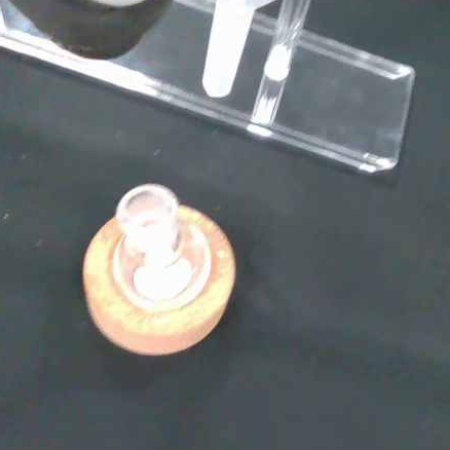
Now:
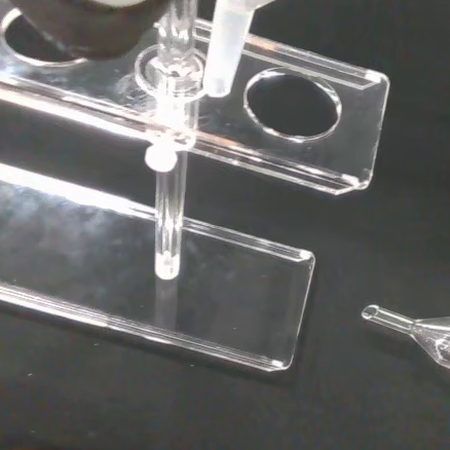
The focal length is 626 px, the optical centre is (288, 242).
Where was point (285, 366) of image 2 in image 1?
[389, 166]
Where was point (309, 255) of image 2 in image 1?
[409, 70]
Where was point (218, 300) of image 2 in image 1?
[323, 104]
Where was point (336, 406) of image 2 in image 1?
[436, 205]
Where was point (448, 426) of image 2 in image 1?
out of view
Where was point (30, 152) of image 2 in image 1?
out of view
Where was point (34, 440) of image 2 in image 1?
hidden
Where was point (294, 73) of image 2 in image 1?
out of view
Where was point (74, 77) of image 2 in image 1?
out of view
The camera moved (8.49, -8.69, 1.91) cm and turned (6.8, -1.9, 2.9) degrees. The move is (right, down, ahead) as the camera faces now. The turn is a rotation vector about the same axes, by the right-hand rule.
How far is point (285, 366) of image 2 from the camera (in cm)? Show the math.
Match in image 1: (389, 166)
Lens distortion: small
With the camera's turn undone = (389, 166) rotated by (-6.8, 1.9, -2.9) degrees = (407, 235)
Shift in y = 235 - 366 = -131 px
Pixels from centre = 235 - 242 = -7 px
Depth = (focal length * move down - pixels from centre * move ahead) / shift = (626 * (-8.69) - (-7) * 1.91) / (-131) = (-5439.94 - (-13.37)) / (-131) = -5426.57 / (-131) = 41.4 cm
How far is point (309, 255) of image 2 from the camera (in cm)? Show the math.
Match in image 1: (409, 70)
Lens distortion: small
With the camera's turn undone = (409, 70) rotated by (-6.8, 1.9, -2.9) degrees = (420, 141)
Shift in y = 141 - 255 = -114 px
Pixels from centre = 141 - 242 = -101 px
Depth = (focal length * move down - pixels from centre * move ahead) / shift = (626 * (-8.69) - (-101) * 1.91) / (-114) = (-5439.94 - (-192.91)) / (-114) = -5247.03 / (-114) = 46.0 cm
